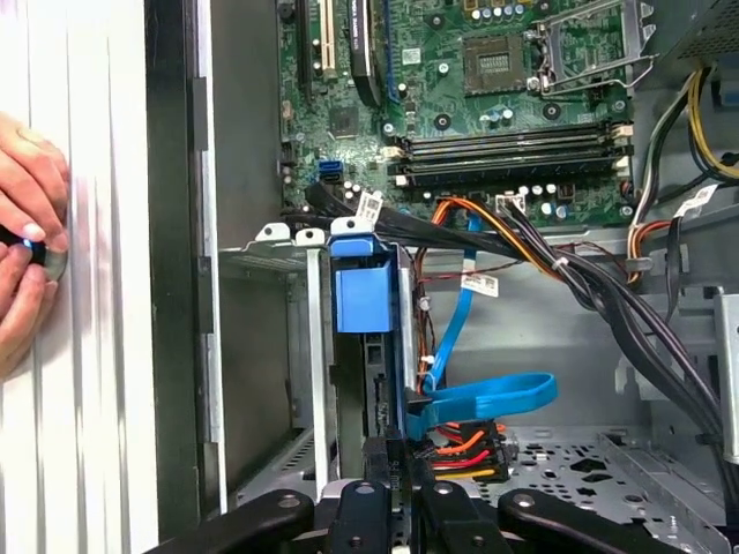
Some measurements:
Next, the distance between point x=450, y=157 and the disk at x=363, y=289. Give it in centimeters. Round it. Answer: about 17 cm
Give the depth of the disk at x=363, y=289 relative to the camera. Give it in centimeters. Round it. Answer: about 19 cm
How far is point x=450, y=157 from me, looking through this camera (centimeters)? Round it. Answer: about 32 cm
Tell me if point x=536, y=364 is nearer to the camera than 20 cm. Yes or no? Answer: no
